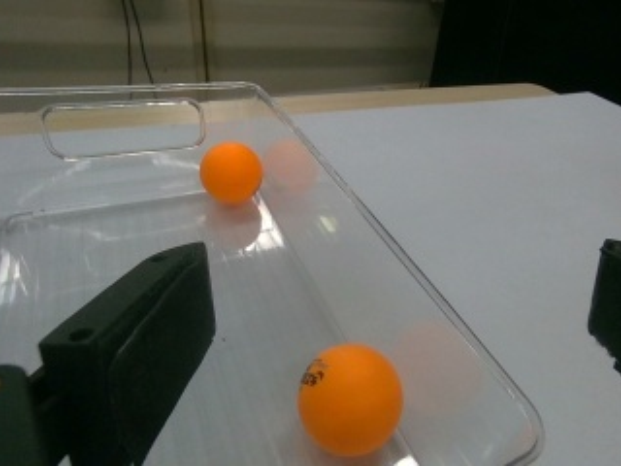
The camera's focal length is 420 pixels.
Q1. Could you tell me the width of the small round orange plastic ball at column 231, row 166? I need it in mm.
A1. 38 mm

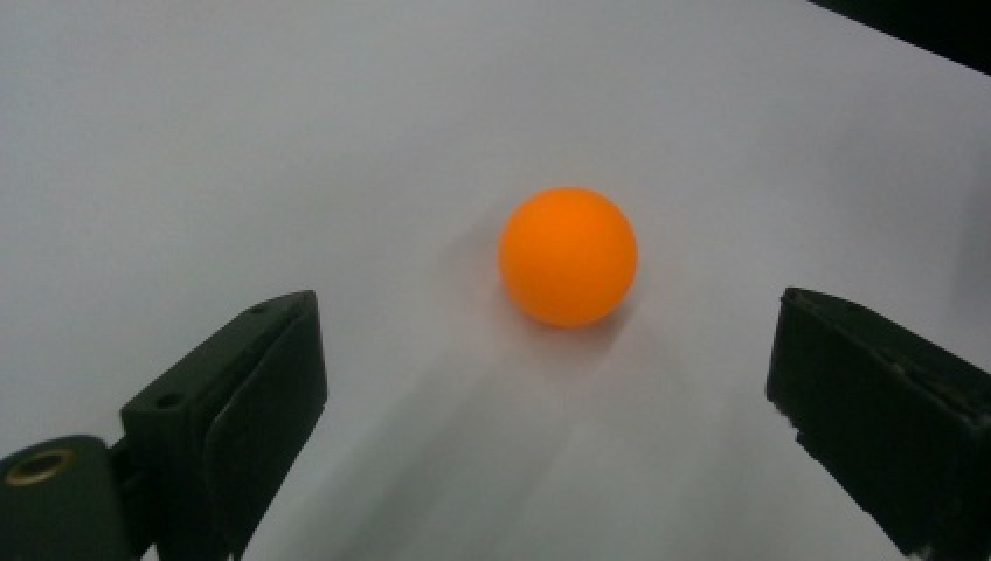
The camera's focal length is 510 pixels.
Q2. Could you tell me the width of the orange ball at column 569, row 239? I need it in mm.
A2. 38 mm

